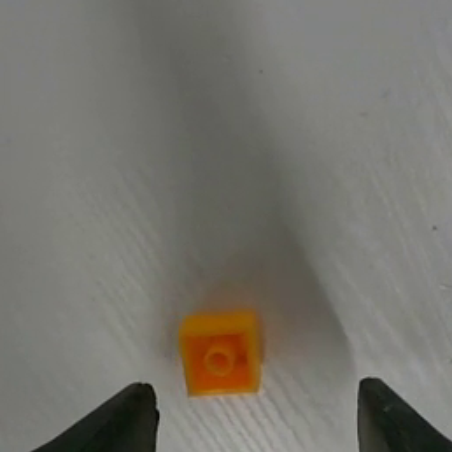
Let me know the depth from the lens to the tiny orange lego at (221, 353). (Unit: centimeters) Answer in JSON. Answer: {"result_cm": 14.8}
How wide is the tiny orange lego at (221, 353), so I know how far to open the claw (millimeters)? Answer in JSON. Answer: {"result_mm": 18}
